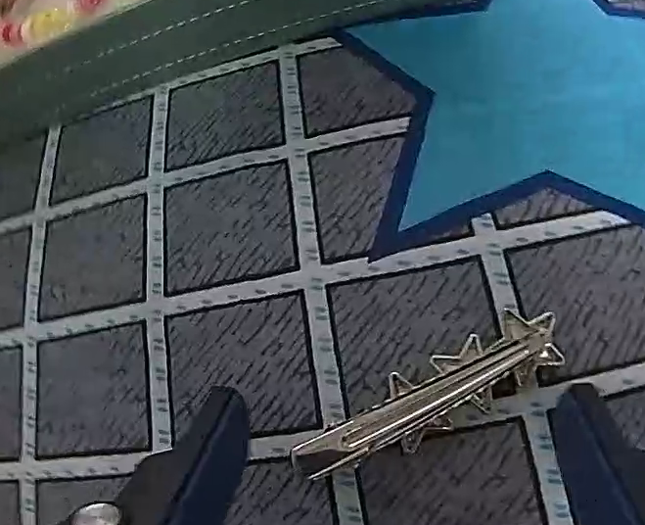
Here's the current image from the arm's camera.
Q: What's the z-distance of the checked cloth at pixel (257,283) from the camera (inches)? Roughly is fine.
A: 6 in.
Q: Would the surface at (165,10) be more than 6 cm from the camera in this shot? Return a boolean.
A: True
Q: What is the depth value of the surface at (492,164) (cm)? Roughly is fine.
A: 15 cm.
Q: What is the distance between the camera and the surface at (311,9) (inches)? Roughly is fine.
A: 7 in.
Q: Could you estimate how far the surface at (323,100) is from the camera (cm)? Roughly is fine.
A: 17 cm.
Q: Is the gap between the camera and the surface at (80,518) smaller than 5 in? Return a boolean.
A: True
